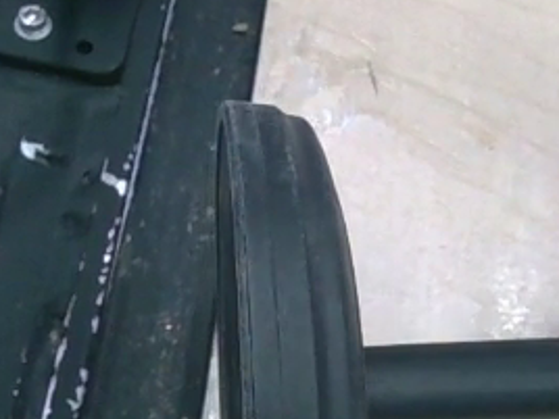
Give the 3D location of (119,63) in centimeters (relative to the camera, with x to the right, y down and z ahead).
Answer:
(-5.8, -5.4, 34.0)

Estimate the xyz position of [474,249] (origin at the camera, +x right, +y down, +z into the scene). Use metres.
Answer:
(0.074, 0.015, 0.340)

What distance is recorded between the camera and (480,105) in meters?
0.371

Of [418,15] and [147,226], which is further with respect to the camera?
[418,15]

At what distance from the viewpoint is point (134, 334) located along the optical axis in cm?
30.7

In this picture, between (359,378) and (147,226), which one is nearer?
(359,378)

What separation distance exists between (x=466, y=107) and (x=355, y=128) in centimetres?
4.9

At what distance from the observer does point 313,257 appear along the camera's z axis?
5.15 inches

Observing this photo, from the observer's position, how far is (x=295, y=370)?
0.399 ft

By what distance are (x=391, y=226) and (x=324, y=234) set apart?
8.21 inches

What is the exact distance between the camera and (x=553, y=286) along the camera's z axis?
338mm

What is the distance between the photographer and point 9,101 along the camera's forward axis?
1.091 feet

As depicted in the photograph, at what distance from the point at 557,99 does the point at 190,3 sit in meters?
0.158

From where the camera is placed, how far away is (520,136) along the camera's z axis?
14.45 inches

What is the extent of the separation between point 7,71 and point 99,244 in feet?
0.247

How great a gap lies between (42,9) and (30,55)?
20mm

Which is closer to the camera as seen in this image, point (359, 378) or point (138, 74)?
point (359, 378)

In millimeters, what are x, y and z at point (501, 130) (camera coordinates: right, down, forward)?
(91, -32, 367)

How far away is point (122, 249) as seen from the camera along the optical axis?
32.0 cm

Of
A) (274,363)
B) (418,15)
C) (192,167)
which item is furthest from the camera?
(418,15)

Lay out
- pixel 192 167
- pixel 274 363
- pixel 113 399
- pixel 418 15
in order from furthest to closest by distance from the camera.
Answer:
pixel 418 15
pixel 192 167
pixel 113 399
pixel 274 363

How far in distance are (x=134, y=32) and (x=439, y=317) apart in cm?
16.0

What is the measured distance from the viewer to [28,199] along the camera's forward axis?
319 millimetres
